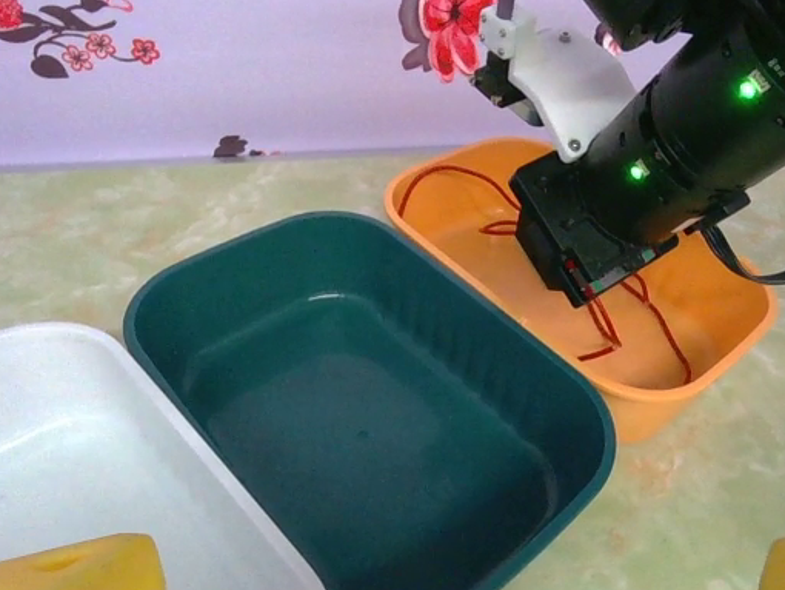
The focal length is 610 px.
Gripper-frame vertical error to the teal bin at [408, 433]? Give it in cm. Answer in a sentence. The up/down move of the end effector in its own frame that lines it up with the teal bin at [408, 433] is 14.3 cm down.
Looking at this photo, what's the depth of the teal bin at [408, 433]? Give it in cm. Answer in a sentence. I'd estimate 34.7 cm.
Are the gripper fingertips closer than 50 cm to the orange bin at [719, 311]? yep
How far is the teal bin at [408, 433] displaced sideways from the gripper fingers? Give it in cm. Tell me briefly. Should be 3.1 cm to the left.
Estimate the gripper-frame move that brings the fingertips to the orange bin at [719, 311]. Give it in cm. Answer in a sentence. You'd move 17.2 cm to the right, 10.9 cm down and 30.0 cm forward.
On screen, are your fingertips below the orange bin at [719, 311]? Yep.
